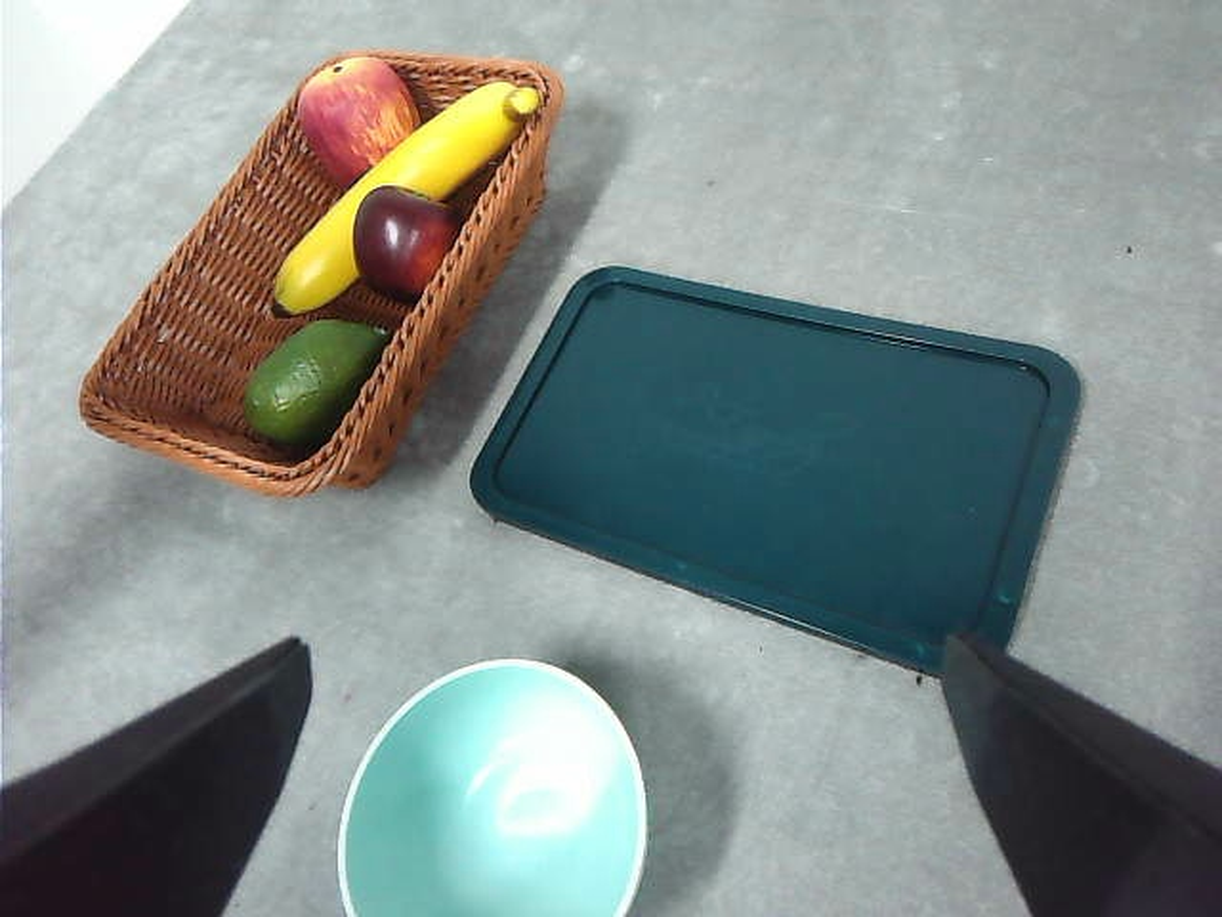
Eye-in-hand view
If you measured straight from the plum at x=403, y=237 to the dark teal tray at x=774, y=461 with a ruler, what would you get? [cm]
23.1
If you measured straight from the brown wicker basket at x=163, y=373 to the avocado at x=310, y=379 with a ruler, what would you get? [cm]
12.6
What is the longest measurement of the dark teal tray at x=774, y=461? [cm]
26.8
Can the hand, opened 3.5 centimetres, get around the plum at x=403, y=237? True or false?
false
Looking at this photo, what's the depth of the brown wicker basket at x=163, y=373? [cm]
50.6
